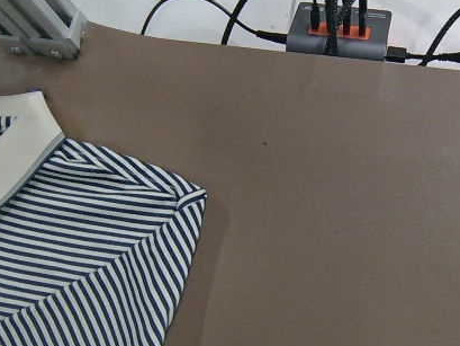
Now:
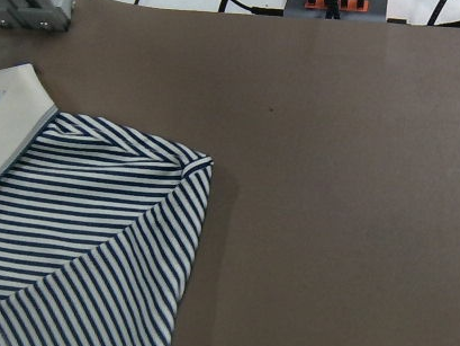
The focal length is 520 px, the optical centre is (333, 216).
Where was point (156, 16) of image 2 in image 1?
[161, 46]
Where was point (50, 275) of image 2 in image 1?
[50, 296]
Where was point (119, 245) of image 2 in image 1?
[116, 270]
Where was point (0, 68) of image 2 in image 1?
[12, 93]
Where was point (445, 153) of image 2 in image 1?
[429, 194]
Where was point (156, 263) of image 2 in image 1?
[148, 290]
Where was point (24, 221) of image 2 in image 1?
[29, 242]
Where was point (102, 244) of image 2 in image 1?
[100, 268]
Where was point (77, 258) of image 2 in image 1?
[75, 281]
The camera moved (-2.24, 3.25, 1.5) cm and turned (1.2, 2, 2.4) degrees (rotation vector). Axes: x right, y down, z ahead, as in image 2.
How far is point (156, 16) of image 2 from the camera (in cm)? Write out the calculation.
In image 1: (161, 46)
Lens distortion: small
Without the rotation = (161, 46) rotated by (-1.2, -2, -2.4) degrees = (135, 64)
Parallax in y = 64 - 16 = 48 px
Pixels from centre = 64 - 216 = -152 px
Depth = (focal length · move down - pixels from centre · move ahead) / parallax = (520 · 3.25 - (-152) · 1.5) / 48 = (1690 - (-228)) / 48 = 1918 / 48 = 40.0 cm
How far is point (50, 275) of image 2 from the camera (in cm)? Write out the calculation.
In image 1: (50, 296)
Lens distortion: small
Without the rotation = (50, 296) rotated by (-1.2, -2, -2.4) degrees = (29, 321)
Parallax in y = 321 - 275 = 46 px
Pixels from centre = 321 - 216 = 105 px
Depth = (focal length · move down - pixels from centre · move ahead) / parallax = (520 · 3.25 - 105 · 1.5) / 46 = (1690 - 157.5) / 46 = 1532.5 / 46 = 33.3 cm
